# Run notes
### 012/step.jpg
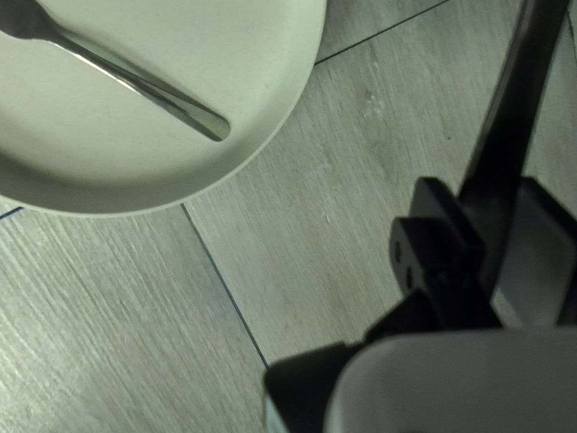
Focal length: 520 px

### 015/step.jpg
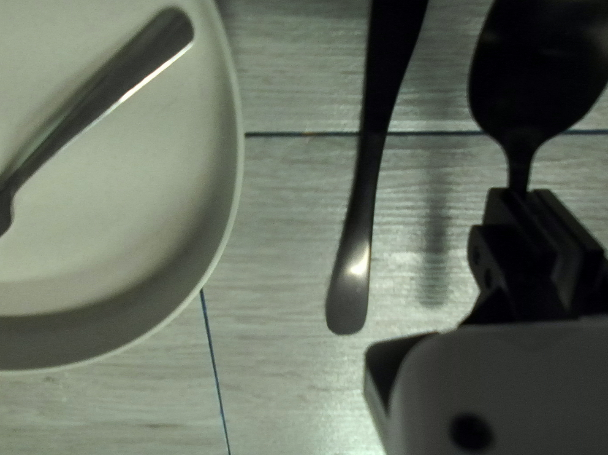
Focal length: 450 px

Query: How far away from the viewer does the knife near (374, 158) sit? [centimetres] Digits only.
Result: 19.7
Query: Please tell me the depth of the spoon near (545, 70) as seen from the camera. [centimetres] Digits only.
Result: 12.4
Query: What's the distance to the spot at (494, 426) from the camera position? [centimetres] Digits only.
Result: 6.6
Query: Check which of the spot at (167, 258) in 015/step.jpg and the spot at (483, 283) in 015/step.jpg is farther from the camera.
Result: spot at (167, 258) in 015/step.jpg
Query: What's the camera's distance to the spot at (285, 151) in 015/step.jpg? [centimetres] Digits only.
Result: 20.1
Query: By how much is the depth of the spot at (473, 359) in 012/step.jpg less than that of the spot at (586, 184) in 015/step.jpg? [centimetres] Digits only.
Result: 12.1
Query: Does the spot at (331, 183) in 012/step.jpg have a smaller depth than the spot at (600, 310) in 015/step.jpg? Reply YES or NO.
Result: NO
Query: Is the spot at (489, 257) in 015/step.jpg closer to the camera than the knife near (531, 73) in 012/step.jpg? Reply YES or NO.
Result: YES
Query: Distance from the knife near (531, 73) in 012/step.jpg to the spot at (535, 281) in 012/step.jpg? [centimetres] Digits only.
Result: 5.9
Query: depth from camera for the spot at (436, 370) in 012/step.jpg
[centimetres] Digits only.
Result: 7.8
